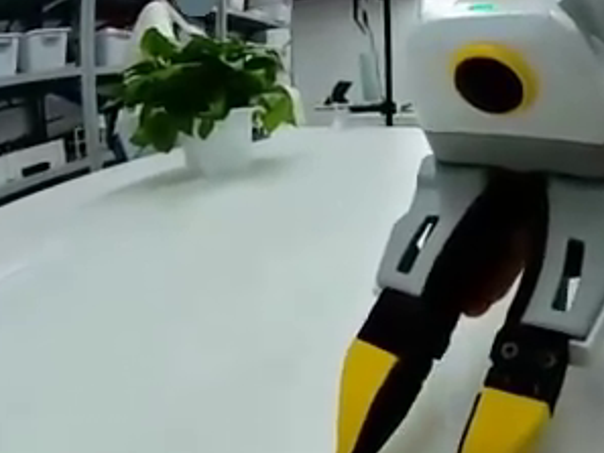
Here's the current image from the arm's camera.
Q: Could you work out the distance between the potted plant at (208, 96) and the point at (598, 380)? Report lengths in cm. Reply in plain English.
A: Straight line: 74.1 cm.
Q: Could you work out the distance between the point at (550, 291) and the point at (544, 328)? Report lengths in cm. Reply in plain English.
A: Straight line: 1.2 cm.
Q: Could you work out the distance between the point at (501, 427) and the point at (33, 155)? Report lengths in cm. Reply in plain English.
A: Straight line: 266.0 cm.
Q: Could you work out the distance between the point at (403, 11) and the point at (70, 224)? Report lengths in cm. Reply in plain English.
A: Straight line: 572.2 cm.
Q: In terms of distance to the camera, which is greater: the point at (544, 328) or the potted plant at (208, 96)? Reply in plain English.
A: The potted plant at (208, 96) is more distant.
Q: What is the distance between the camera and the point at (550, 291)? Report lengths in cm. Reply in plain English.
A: Roughly 11.9 cm.
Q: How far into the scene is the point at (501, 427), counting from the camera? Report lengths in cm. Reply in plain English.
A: Maybe 10.9 cm.
